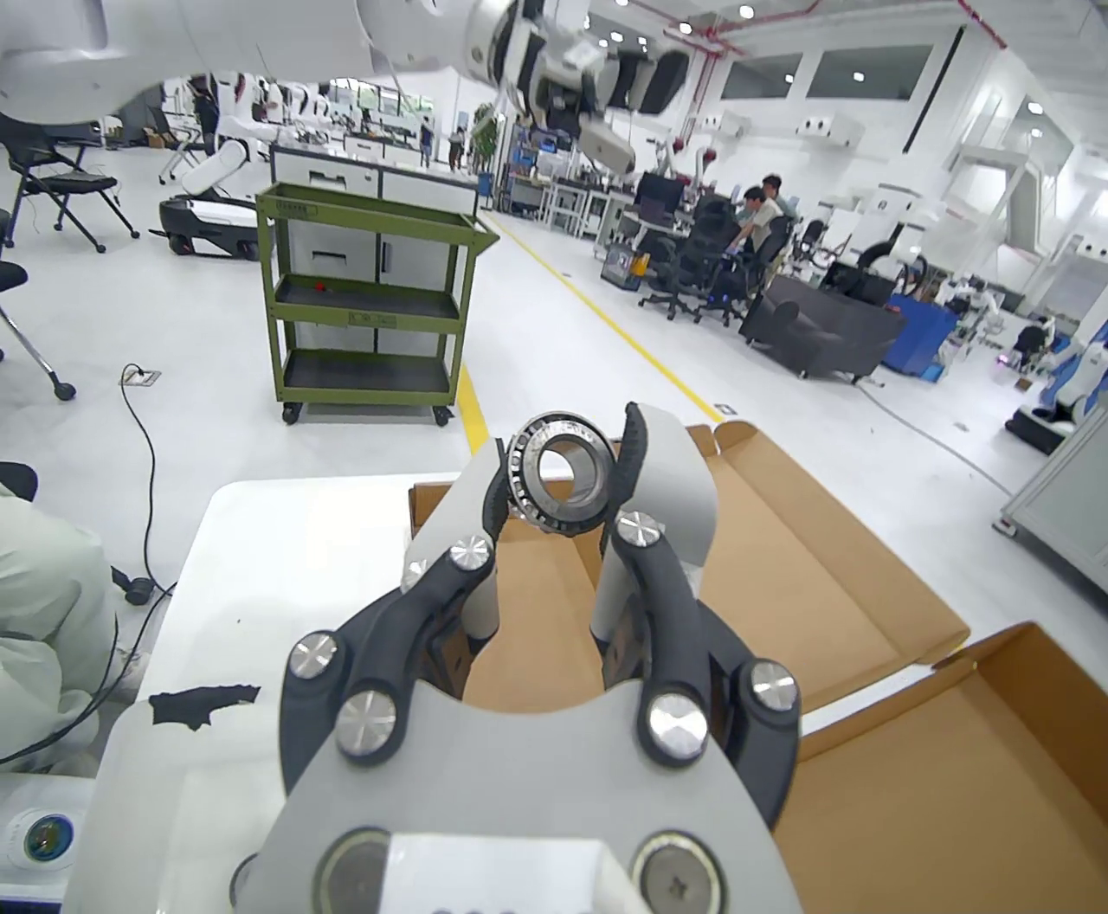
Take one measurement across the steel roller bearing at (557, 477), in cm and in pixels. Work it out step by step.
Actual size ≈ 3.5 cm
Edge pixels: (549, 531), (568, 413)
Size in the image = √((568 − 549)² + (531 − 413)²) = 120 px
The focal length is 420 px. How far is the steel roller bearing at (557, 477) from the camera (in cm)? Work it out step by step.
Depth = focal length × actual size / size in the image = 420 × 3.5 / 120 = 12.2 cm
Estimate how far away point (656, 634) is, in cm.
6.9
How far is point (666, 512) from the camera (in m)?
0.093
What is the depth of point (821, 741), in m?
0.264
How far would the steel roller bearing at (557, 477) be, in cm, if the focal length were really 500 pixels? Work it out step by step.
Depth = focal length × actual size / size in the image = 500 × 3.5 / 120 = 14.6 cm
